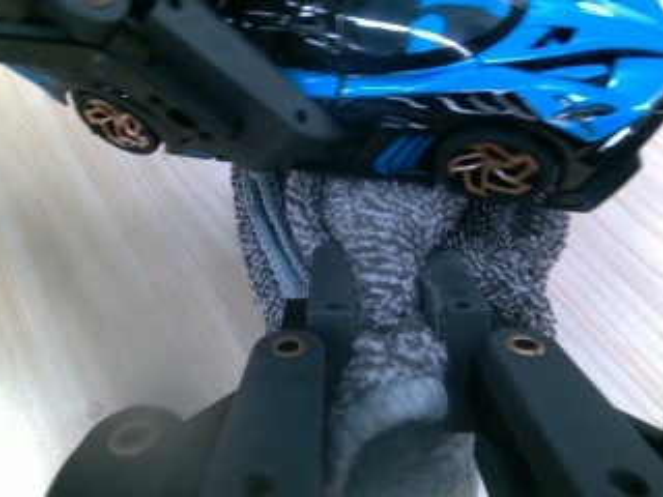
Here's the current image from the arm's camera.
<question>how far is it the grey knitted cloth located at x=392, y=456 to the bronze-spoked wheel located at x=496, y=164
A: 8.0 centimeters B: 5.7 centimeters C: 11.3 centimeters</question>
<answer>B</answer>
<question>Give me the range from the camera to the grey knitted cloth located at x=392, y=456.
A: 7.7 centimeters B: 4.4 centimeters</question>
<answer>A</answer>
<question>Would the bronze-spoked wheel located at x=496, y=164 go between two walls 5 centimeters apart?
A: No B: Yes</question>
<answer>B</answer>
